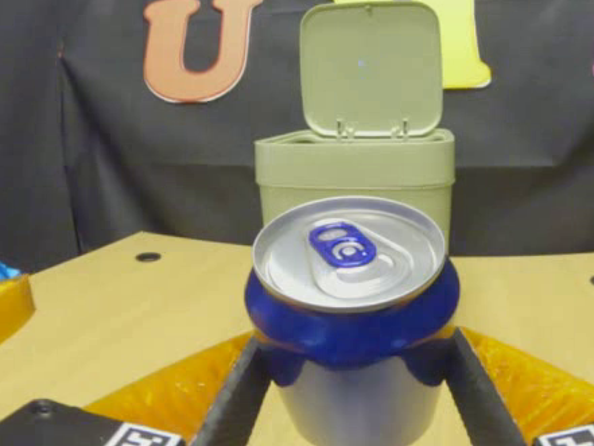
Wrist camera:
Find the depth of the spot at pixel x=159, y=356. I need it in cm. 52.9 cm.
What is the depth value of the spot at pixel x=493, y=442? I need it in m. 0.088 m.
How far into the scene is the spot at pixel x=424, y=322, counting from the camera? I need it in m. 0.110 m.
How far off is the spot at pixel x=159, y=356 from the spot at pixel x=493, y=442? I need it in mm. 517 mm.
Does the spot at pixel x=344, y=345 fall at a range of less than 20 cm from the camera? Yes.
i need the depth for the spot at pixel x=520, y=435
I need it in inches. 3.2 in.
